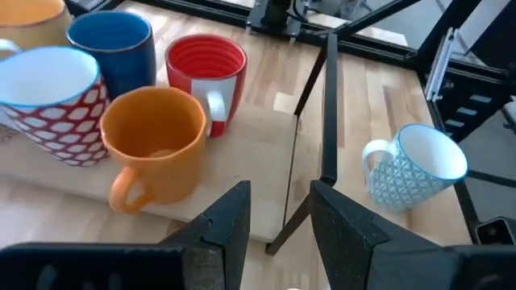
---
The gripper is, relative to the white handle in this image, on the left.
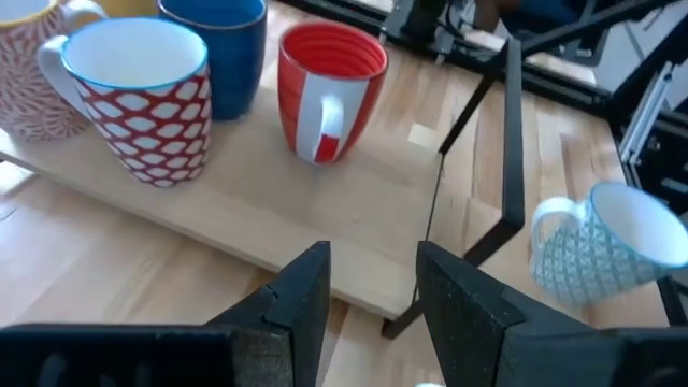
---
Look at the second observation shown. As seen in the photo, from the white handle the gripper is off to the right.
